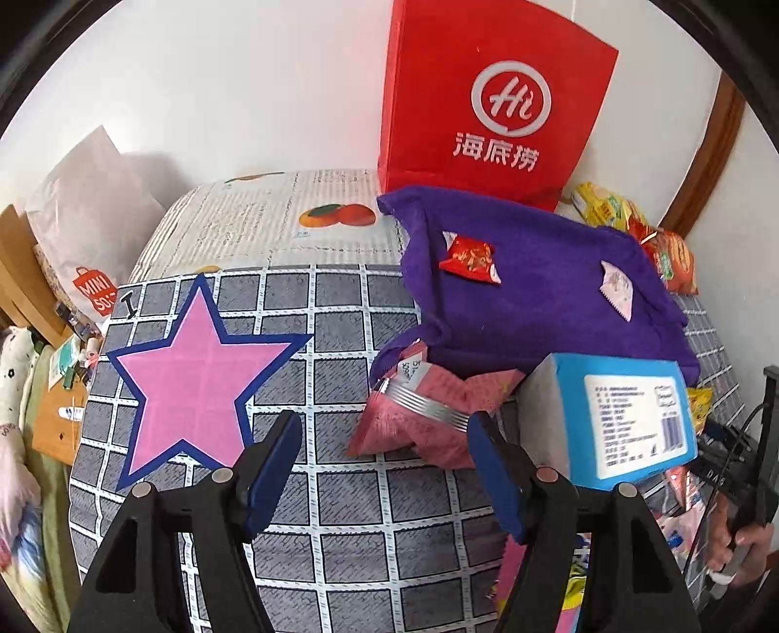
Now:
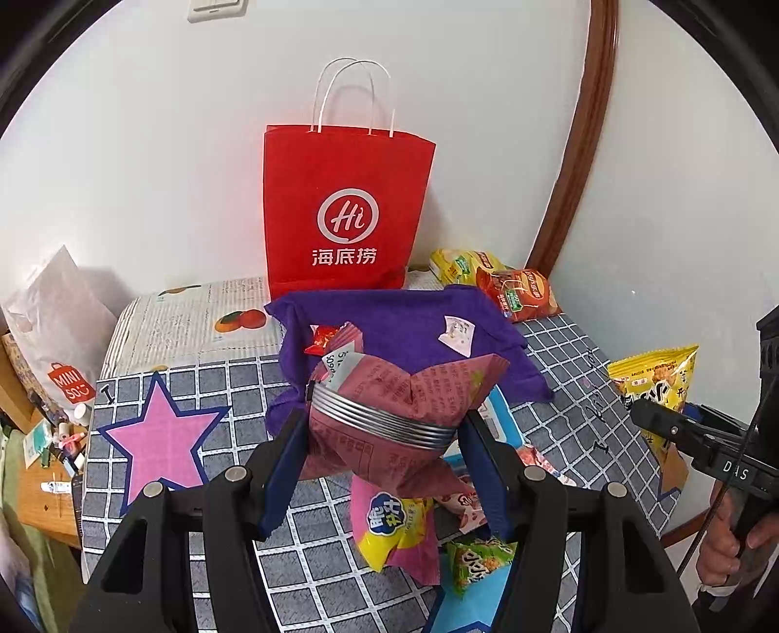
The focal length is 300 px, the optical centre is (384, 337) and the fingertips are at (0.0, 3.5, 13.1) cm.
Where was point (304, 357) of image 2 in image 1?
[436, 275]
